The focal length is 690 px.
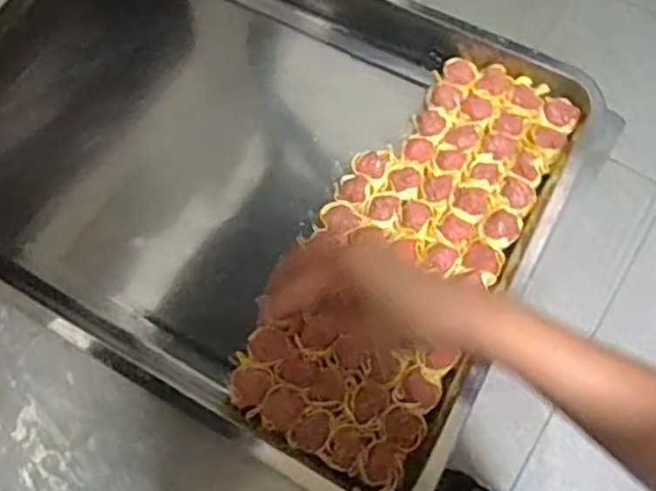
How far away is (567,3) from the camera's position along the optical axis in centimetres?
174.7

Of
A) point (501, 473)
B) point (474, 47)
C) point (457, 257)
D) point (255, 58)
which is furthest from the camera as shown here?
point (501, 473)

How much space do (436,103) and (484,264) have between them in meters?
0.147

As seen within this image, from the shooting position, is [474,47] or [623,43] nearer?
[474,47]

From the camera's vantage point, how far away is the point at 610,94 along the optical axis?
1.756m

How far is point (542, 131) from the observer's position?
0.569m

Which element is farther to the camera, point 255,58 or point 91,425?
point 255,58

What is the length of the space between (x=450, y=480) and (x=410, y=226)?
2.771 feet

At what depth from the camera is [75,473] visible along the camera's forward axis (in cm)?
53.1

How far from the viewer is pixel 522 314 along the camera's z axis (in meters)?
0.409

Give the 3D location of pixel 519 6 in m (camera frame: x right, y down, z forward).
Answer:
(0.513, -0.638, 1.784)

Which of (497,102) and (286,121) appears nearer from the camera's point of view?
(497,102)

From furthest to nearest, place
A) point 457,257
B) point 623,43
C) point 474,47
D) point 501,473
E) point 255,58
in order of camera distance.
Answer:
point 623,43
point 501,473
point 255,58
point 474,47
point 457,257

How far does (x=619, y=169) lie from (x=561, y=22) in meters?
0.528

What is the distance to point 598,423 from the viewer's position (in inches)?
15.27

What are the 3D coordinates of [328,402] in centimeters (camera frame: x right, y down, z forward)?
(0.1, 11.1, 50.6)

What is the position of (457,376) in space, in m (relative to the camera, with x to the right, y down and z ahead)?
(0.095, 0.094, 0.515)

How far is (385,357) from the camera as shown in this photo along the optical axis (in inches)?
20.30

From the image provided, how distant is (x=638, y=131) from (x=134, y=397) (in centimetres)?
155.9

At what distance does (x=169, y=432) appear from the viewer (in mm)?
537

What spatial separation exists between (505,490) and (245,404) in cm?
93.7

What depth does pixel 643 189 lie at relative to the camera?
145.0 cm

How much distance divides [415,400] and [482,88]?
0.268 meters
